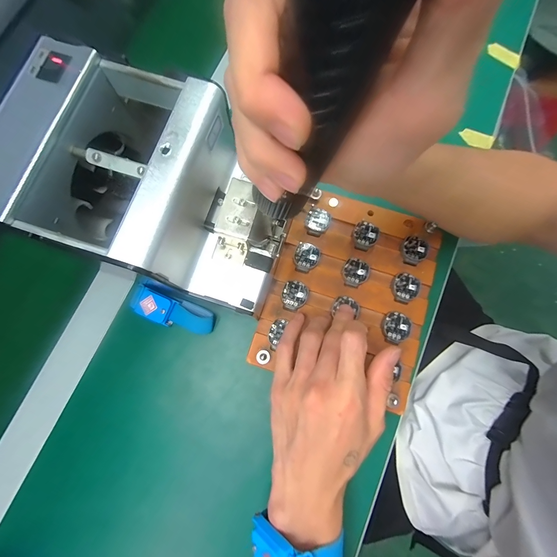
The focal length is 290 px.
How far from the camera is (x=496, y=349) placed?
16.40 inches

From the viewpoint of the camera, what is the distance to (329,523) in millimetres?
201

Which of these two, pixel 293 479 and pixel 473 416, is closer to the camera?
pixel 293 479

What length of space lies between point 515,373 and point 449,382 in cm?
8.9

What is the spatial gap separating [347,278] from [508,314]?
1168 mm

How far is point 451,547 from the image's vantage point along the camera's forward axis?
1.395 feet

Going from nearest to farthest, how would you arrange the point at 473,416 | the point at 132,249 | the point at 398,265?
the point at 132,249, the point at 398,265, the point at 473,416

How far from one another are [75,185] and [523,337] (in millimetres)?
570

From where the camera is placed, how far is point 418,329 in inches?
10.61

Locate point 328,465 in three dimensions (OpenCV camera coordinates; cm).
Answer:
(3.5, 13.1, 20.0)

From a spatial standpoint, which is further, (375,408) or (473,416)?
(473,416)

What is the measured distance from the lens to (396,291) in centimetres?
27.5

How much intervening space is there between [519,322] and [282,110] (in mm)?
1362

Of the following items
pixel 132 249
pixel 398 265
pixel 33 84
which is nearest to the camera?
pixel 132 249

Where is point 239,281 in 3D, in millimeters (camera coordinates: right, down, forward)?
(-29, 2, 215)

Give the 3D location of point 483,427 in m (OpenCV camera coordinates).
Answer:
(0.274, 0.199, 0.384)

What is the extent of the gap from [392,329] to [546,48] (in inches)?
30.22

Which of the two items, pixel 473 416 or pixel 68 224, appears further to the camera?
pixel 473 416

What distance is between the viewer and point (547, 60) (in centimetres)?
62.3

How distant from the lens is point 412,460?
1.423 ft

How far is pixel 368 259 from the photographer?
0.28 meters

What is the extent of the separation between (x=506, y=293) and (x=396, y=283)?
43.11 inches

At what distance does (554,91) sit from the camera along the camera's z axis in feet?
2.25
